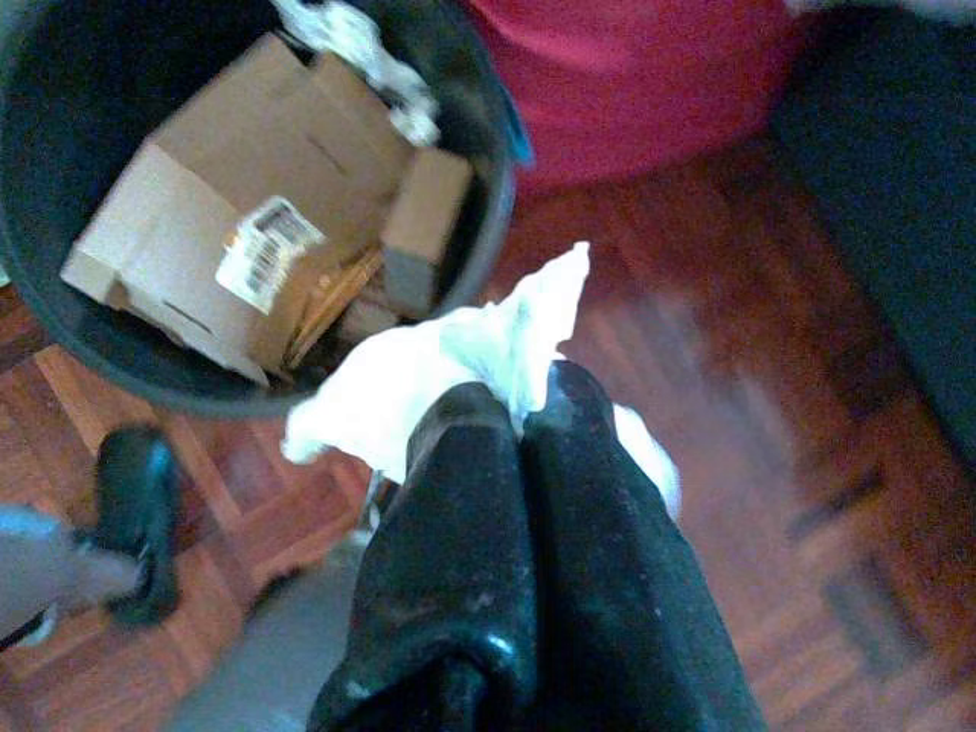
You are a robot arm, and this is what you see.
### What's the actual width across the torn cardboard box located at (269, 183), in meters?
0.219 m

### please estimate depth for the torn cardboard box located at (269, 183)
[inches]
18.9 in

